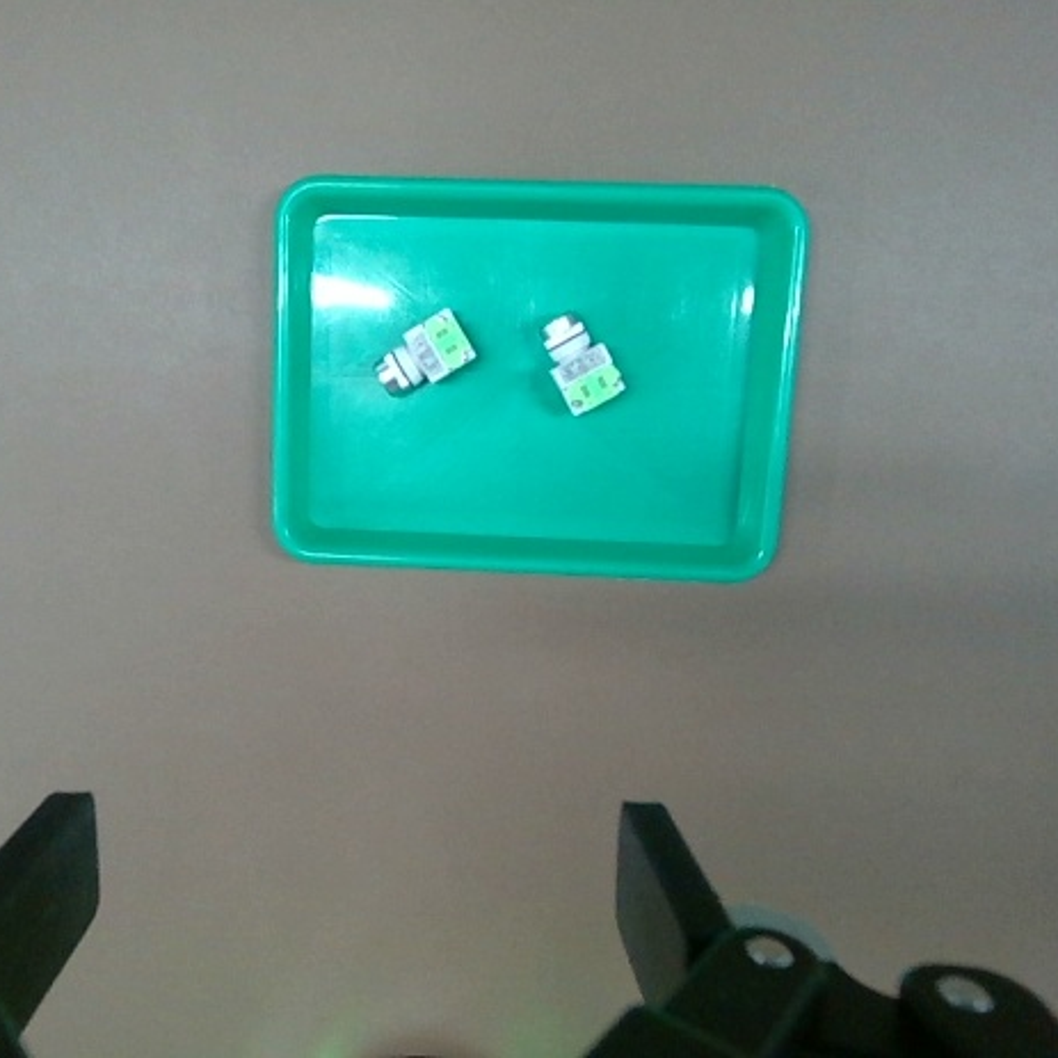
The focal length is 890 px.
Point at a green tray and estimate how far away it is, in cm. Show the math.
Position in the image: (469, 474)
Endpoints: (278, 372), (792, 384)
Apparent span = √((792 - 278)² + (384 - 372)²) = 514 px
True span ≈ 33.4 cm
Distance = focal length · true span / apparent span = 890 · 33.4 / 514 = 57.8 cm
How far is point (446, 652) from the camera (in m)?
0.633
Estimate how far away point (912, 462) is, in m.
0.593
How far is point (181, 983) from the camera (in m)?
0.693
